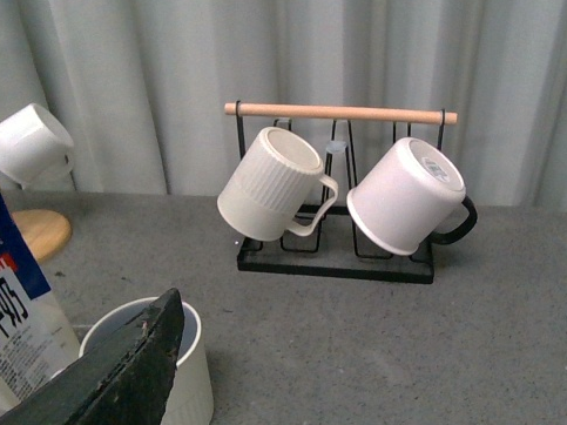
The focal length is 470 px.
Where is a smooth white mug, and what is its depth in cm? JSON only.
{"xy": [269, 187], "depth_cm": 45.9}
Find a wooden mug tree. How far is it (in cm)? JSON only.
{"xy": [44, 228], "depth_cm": 60.0}
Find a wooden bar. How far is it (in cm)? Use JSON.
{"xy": [248, 108], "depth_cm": 51.5}
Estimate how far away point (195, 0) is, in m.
0.55
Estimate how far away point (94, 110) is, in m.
0.62
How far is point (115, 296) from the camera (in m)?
0.51
